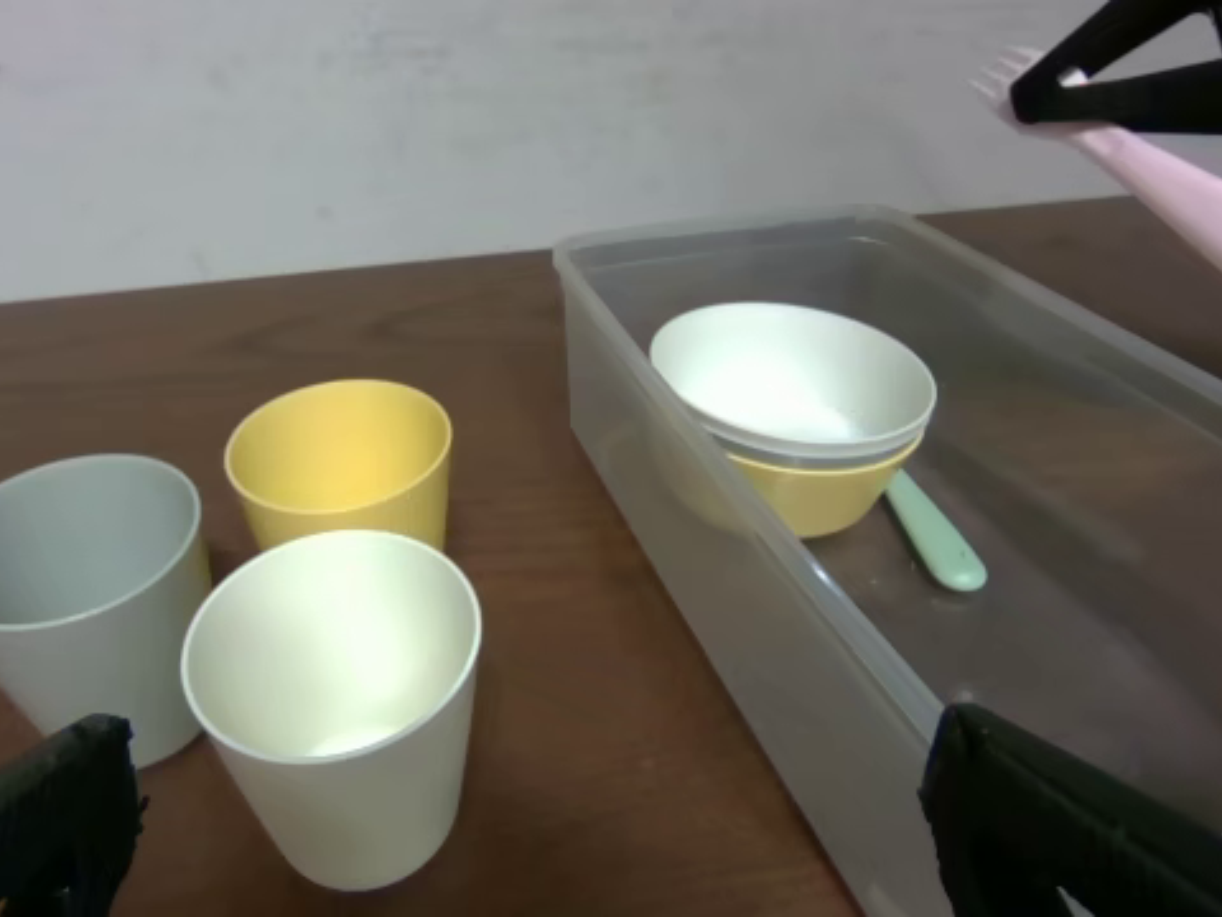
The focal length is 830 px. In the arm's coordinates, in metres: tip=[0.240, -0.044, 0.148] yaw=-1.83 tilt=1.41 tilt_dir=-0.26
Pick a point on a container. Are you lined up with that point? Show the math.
Container: pixel (765, 635)
Spot straight below the gripper: below the image
Gap right in the image ≈ 0.078 m
Gap up in the image ≈ 0.115 m
Image right, in the arm's axes = (cos(yaw), sin(yaw)) = (cos(-1.83), sin(-1.83)) = (-0.256, -0.967)
Image up, in the arm's axes = (-sin(yaw), cos(yaw)) = (0.967, -0.256)
Move = gap right * image right + gap up * image up = 0.078 * (-0.256, -0.967) + 0.115 * (0.967, -0.256) = (0.091, -0.105) m
Target = tip + move = (0.240, -0.044) + (0.091, -0.105) = (0.331, -0.149) m
Distance to move = sqrt(0.091^2 + (-0.105)^2) = 0.139 m
Lined up (within 0.02 m)? 0.139 >= 0.02, so no
